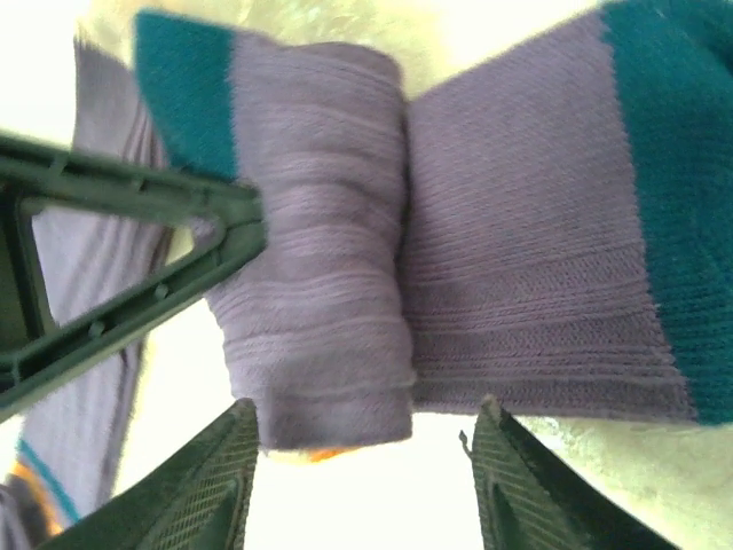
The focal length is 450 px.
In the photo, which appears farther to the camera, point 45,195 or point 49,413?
point 49,413

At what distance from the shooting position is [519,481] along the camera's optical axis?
6.9cm

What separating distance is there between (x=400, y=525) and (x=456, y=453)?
0.031 metres

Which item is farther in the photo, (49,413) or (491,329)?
(49,413)

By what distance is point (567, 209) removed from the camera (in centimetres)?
10.3

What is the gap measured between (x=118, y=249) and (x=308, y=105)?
13.7cm

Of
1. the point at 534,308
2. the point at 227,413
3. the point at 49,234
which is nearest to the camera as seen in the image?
the point at 227,413

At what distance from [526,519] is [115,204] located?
0.106 metres

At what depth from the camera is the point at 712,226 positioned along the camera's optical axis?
87 mm

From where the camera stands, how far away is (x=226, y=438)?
2.93 inches

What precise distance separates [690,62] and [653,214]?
0.100 ft

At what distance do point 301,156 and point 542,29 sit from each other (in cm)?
6.5

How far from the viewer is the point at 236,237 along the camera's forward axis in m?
0.112

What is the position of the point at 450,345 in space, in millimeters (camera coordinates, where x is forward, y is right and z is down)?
(120, 23, 20)

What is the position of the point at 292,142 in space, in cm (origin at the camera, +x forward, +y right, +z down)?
(10.4, -1.6, -3.0)

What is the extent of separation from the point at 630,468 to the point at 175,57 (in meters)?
0.140

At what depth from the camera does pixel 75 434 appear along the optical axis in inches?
9.13

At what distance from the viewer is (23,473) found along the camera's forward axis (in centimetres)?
27.0

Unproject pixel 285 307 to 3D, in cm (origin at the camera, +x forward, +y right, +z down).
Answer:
(10.5, -1.8, 0.8)

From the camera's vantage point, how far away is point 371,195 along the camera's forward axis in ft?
0.366

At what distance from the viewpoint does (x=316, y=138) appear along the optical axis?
0.341 ft

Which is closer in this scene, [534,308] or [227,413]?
[227,413]

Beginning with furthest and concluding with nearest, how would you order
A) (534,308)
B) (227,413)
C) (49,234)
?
(49,234), (534,308), (227,413)
